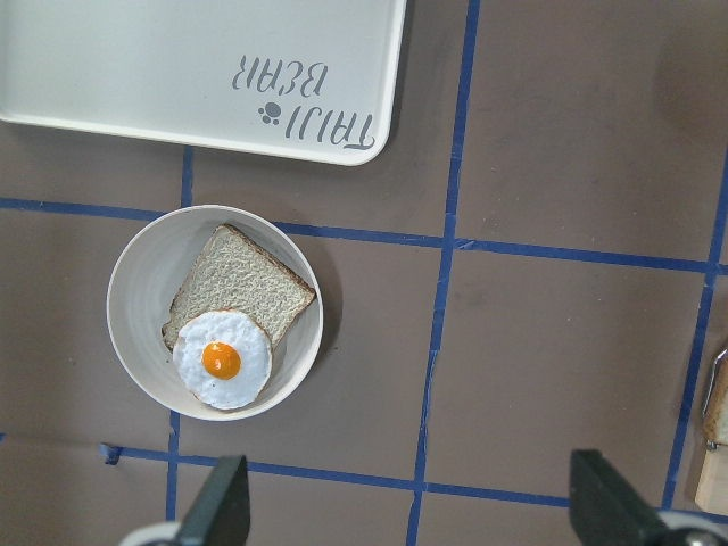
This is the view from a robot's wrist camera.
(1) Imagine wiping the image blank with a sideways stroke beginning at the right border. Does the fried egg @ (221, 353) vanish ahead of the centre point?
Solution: no
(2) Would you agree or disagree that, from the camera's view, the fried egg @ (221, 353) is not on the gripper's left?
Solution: disagree
